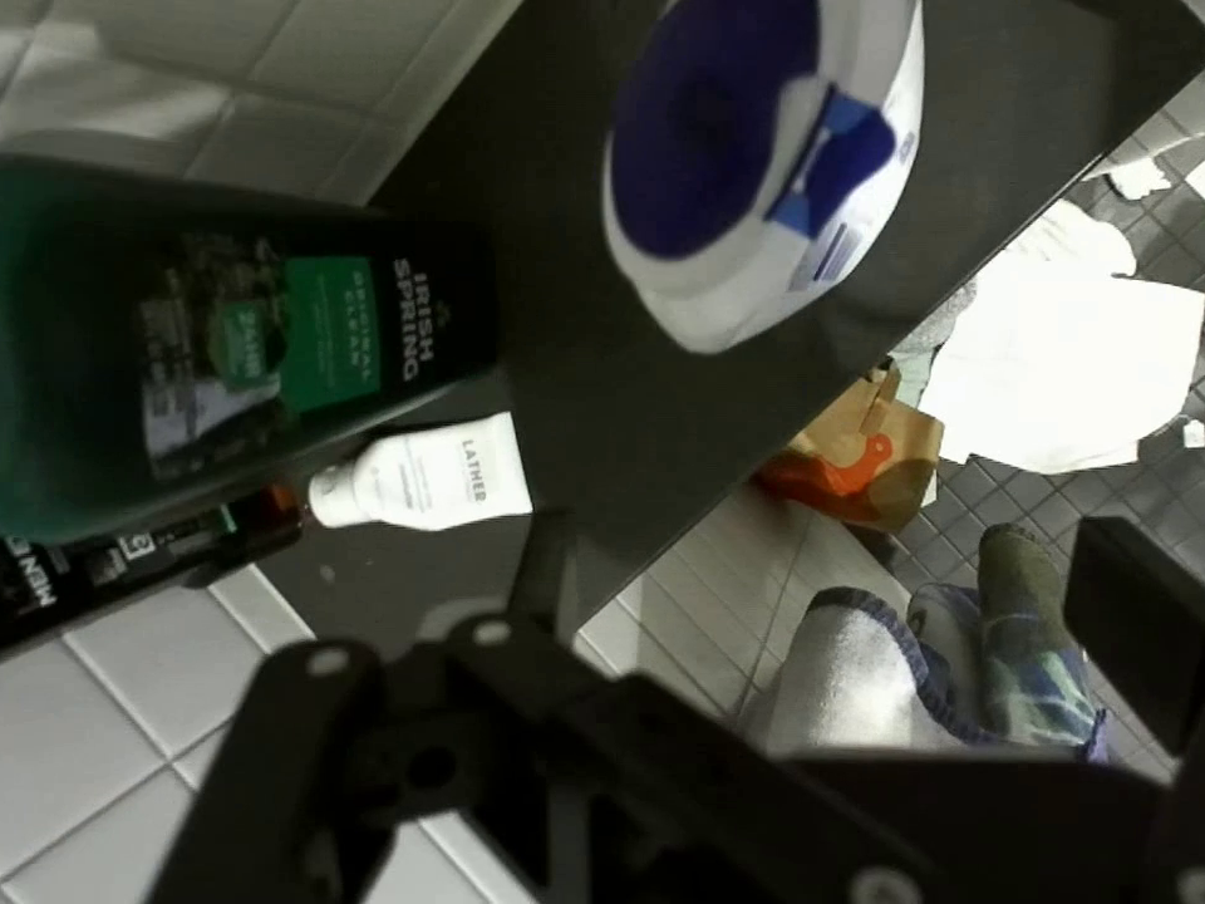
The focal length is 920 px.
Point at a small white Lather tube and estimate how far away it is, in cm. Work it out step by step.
Pixel: (429, 476)
Edge pixels: (309, 507), (519, 462)
Size in the image = √((519 − 309)² + (507 − 462)²) = 215 px
Actual size ≈ 10.0 cm
Depth = focal length × actual size / size in the image = 920 × 10.0 / 215 = 42.8 cm
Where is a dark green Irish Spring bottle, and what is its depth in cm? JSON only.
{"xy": [193, 339], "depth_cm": 22.9}
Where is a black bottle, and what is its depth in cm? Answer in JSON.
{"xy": [43, 578], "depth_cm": 33.3}
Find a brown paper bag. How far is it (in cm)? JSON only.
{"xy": [871, 465], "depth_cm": 105.4}
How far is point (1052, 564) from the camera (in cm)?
78.9
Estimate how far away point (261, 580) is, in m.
0.484
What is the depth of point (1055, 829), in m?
0.086
